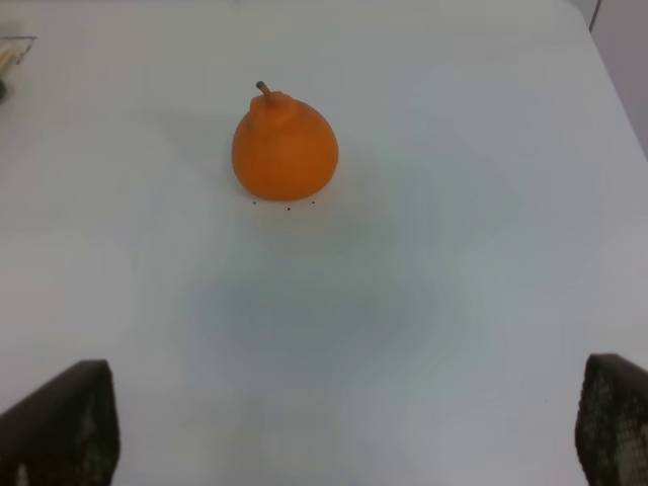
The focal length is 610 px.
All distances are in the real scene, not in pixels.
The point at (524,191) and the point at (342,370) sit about 224 mm from each other.
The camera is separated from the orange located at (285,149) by 455 mm.
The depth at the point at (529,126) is 562 mm.
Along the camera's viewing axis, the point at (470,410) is 387 mm out.
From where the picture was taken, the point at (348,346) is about 412 mm away.
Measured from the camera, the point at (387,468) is 363 mm away.
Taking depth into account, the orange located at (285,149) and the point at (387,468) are 231 mm apart.
